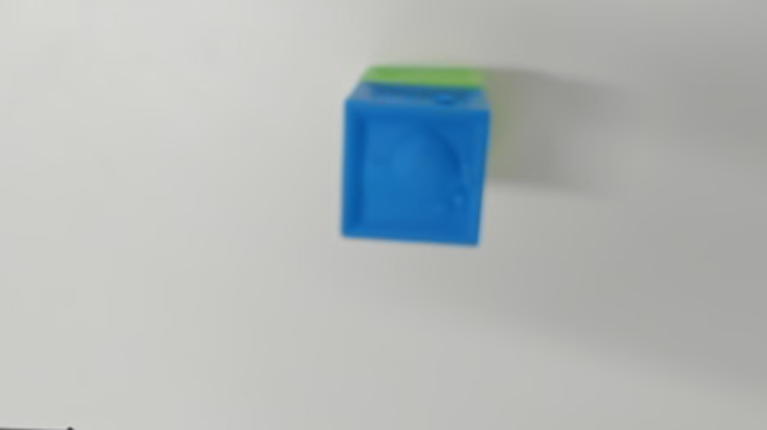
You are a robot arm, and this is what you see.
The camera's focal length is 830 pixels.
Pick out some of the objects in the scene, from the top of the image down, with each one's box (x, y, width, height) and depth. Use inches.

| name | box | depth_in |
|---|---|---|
| green block | [363, 66, 122, 23] | 14.5 |
| blue block | [342, 82, 147, 163] | 12.3 |

